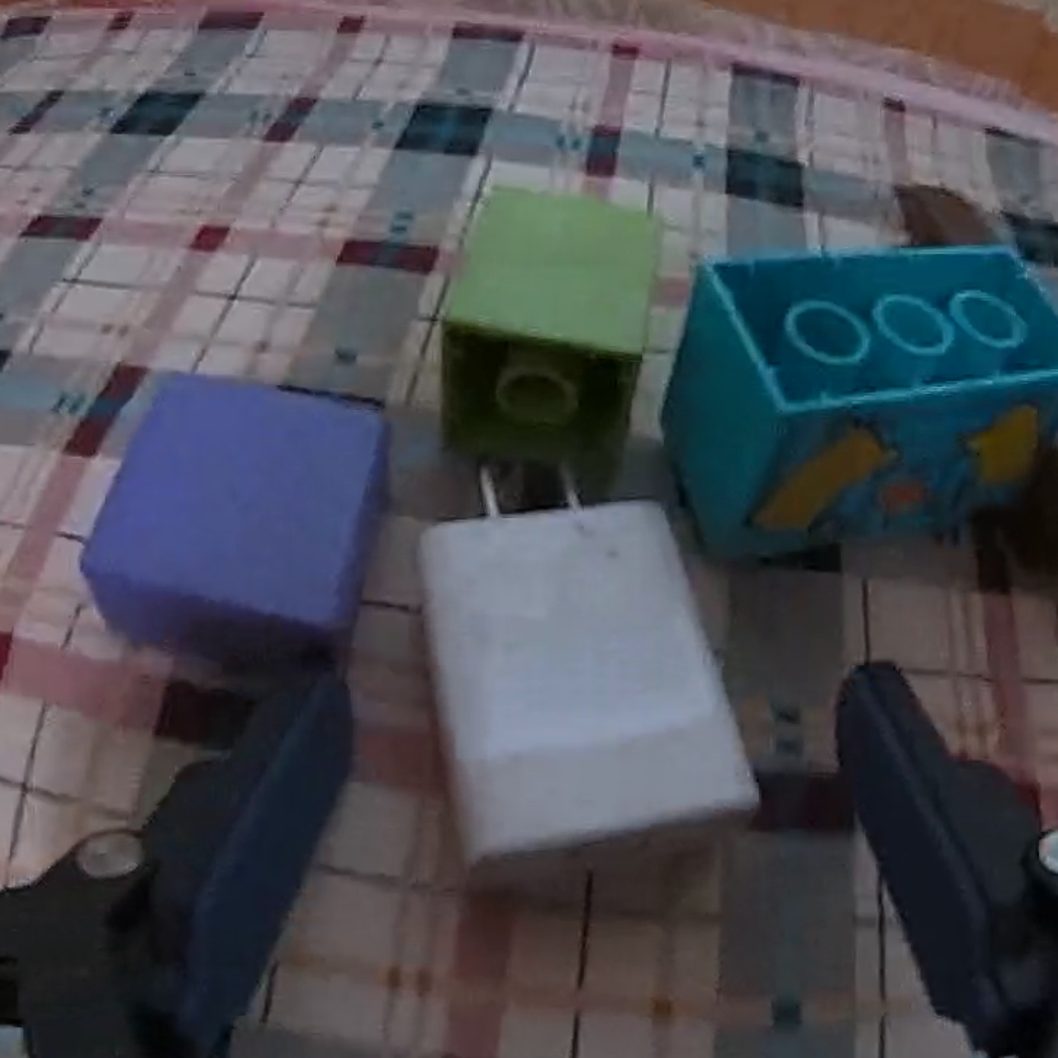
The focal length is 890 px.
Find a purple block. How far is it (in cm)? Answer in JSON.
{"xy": [234, 534], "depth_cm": 11.5}
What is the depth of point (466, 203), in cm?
20.2
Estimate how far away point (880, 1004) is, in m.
0.103
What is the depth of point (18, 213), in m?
0.184
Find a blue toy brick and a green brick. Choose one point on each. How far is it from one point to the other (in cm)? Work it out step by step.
Blue toy brick: pixel (906, 383), depth ≈ 13.0 cm
Green brick: pixel (549, 304), depth ≈ 13.7 cm
Gap across the image ≈ 5.6 cm
Depth gap = 13.7 − 13.0 = 0.7 cm
Total distance = √(gap across the image² + depth gap²) = √(5.6² + 0.7²) = 5.6 cm
